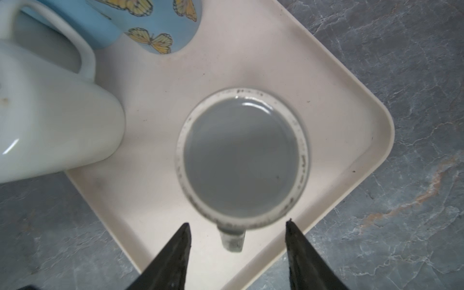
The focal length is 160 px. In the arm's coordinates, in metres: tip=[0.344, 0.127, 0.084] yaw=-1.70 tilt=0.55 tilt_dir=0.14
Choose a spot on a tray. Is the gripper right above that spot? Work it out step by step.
Tray: at (338, 100)
Going straight down, the gripper lands at: (247, 199)
Error right in the image ≈ 0.086 m
Error up in the image ≈ 0.090 m
Image right, in the arm's axes = (cos(yaw), sin(yaw)) = (cos(-1.70), sin(-1.70)) = (-0.129, -0.992)
Image up, in the arm's axes = (-sin(yaw), cos(yaw)) = (0.992, -0.129)
Move = error right × image right + error up × image up = 0.086 × (-0.129, -0.992) + 0.090 × (0.992, -0.129) = (0.078, -0.097) m
Target = tip + move = (0.344, 0.127) + (0.078, -0.097) = (0.422, 0.030) m
Distance to move = √(0.078² + (-0.097)²) = 0.124 m
Lined up (within 0.02 m)? 0.124 ≥ 0.02, so no
